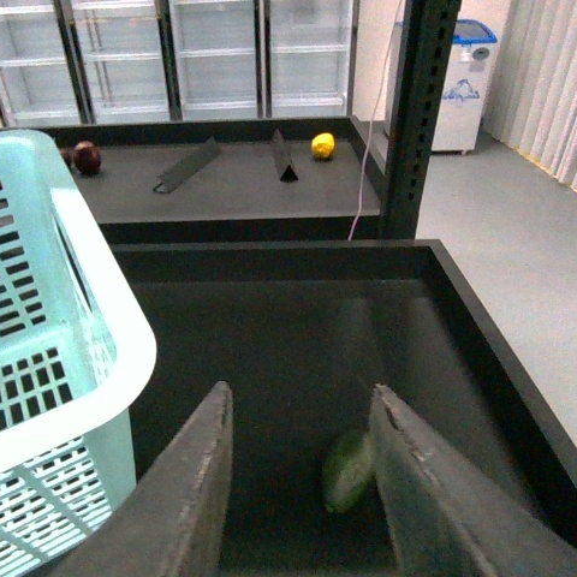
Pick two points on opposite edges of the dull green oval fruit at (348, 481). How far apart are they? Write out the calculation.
Real span ≈ 8.2 cm
Endpoints: (348, 432), (348, 510)
Span in pixels = 510 - 432 = 78 px
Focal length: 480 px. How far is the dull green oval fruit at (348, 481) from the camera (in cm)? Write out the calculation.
Distance = focal length · real span / span in pixels = 480 · 8.2 / 78 = 50.5 cm
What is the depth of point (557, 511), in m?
0.476
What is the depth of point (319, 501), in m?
0.509
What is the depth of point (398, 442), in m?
0.082
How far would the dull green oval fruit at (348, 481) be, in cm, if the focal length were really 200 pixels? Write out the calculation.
Distance = focal length · real span / span in pixels = 200 · 8.2 / 78 = 21.0 cm
